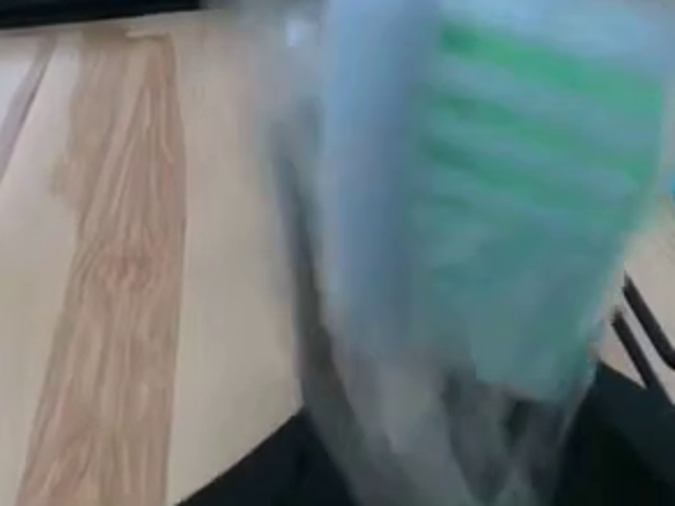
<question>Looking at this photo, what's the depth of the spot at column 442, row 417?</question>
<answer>7.6 centimeters</answer>
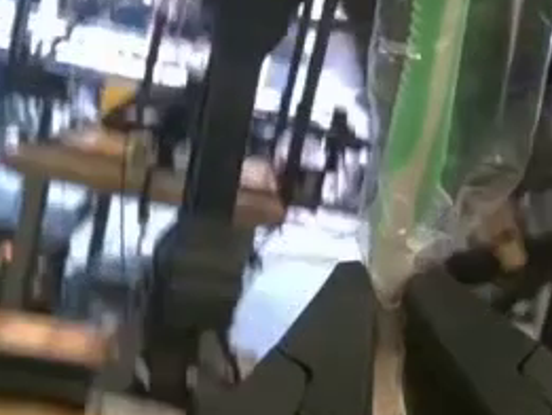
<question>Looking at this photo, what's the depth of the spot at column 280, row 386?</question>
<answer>6.7 centimeters</answer>
